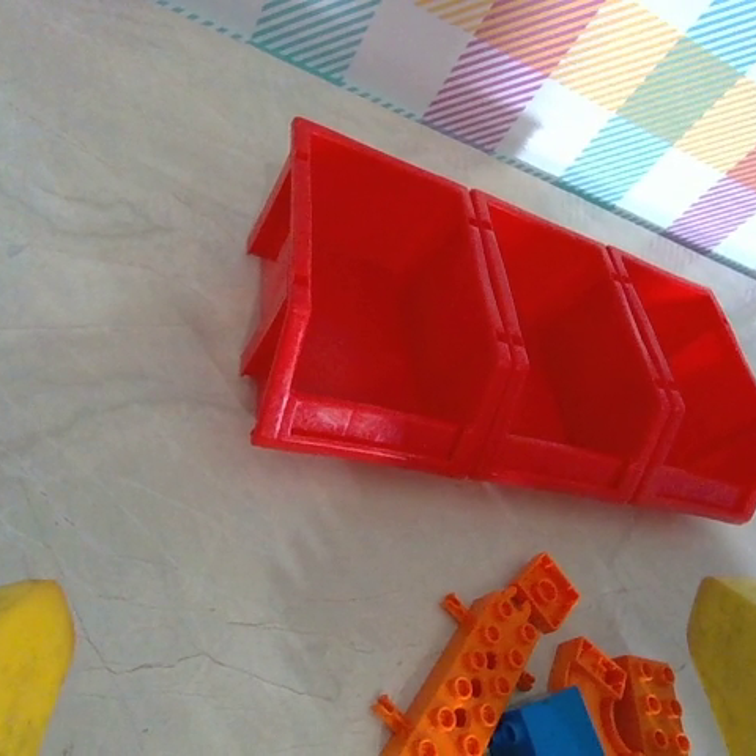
<question>In a list sorted by decreasing x-coordinate, would an object exactly at the image centre come before or after the orange lego at column 646, row 712?
A: after
B: before</question>
<answer>A</answer>
<question>Should a stitched panorama frame go on the right or left edge to reveal more space on the orange lego at column 646, row 712's side of the gripper?
A: right
B: left</question>
<answer>A</answer>
